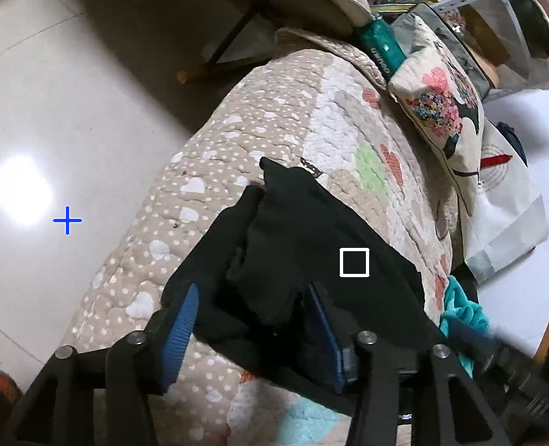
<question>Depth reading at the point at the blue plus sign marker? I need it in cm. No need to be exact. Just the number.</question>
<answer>35</answer>
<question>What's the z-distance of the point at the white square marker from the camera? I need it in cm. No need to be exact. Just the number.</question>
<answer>18</answer>
